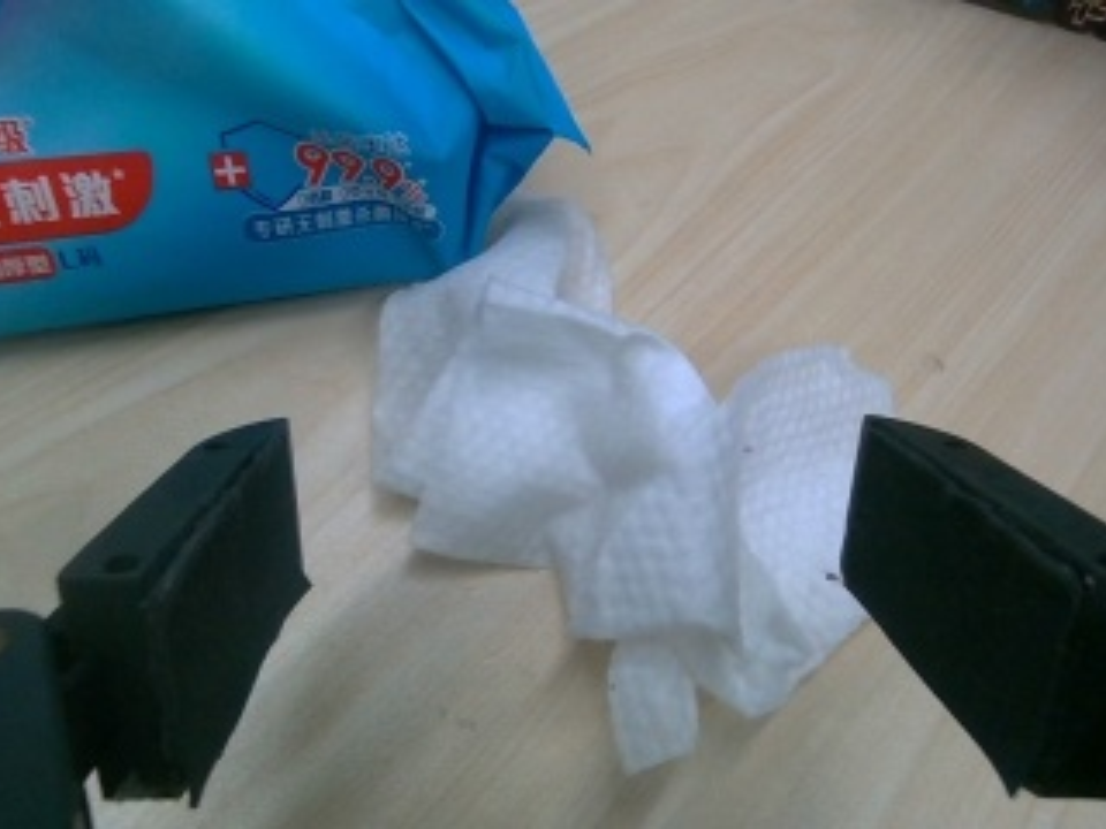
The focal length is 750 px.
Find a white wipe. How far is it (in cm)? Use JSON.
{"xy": [575, 464], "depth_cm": 14.3}
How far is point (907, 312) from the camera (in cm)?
19.8
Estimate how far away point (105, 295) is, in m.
0.147
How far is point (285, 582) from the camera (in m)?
0.091
